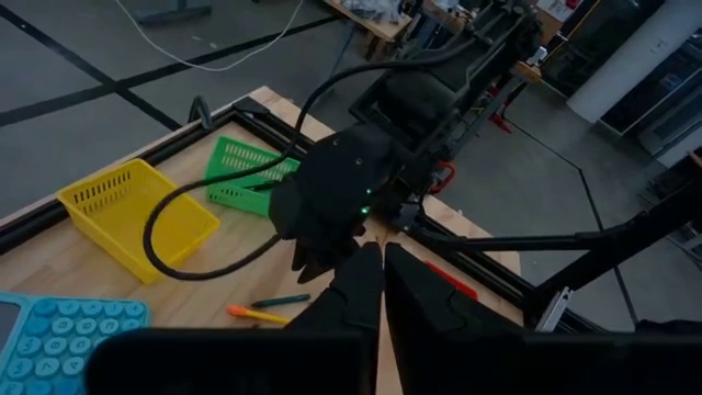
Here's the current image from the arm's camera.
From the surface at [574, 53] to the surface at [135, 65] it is 588.2 centimetres.
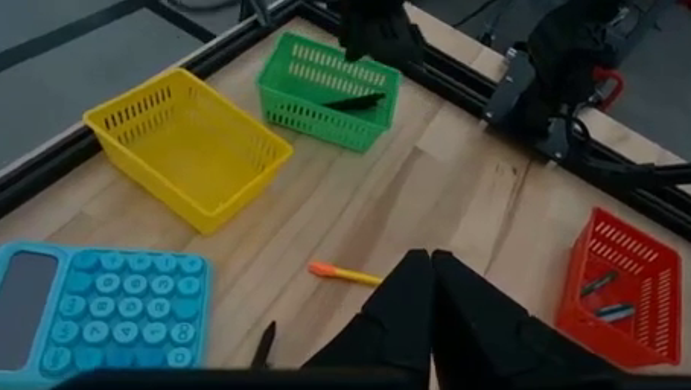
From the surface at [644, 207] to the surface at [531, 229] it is 19.6 centimetres.
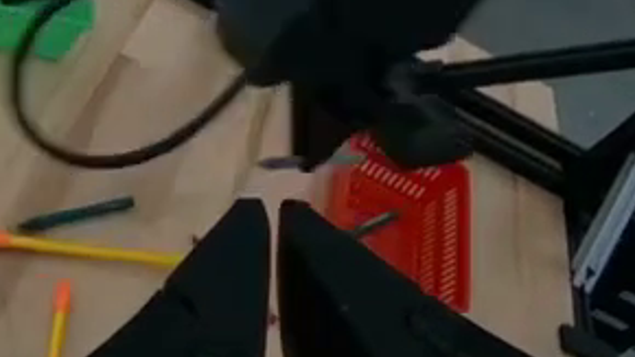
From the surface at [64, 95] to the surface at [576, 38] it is 283.1 centimetres.
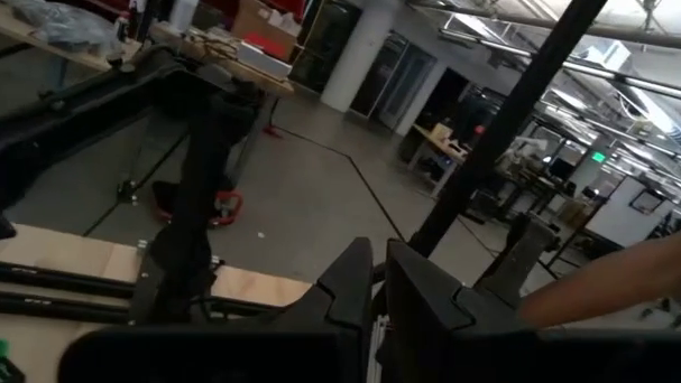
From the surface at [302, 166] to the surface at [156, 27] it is 234.5 centimetres.
